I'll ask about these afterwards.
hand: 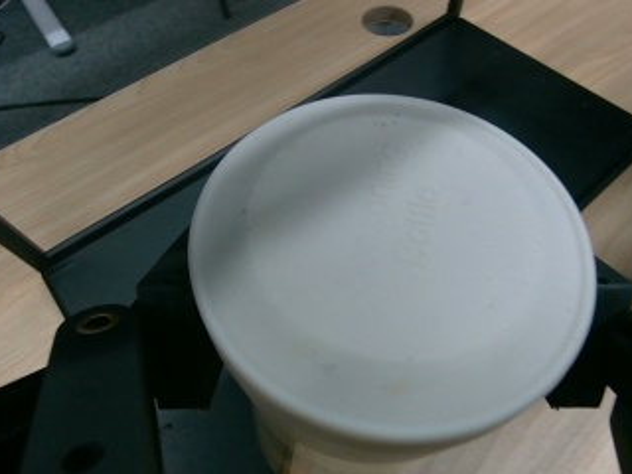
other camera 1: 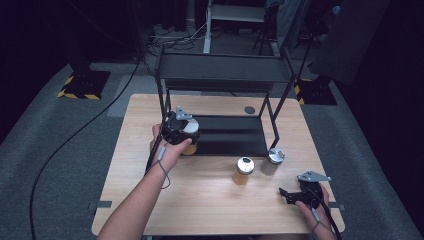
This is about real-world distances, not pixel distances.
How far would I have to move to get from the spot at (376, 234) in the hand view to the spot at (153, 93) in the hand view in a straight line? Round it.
41 cm
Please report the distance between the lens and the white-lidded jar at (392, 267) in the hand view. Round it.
7 cm
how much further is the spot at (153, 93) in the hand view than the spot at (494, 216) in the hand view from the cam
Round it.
35 cm
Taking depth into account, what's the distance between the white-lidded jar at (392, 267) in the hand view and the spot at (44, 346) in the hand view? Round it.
32 cm
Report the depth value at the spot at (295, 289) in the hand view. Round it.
7 cm
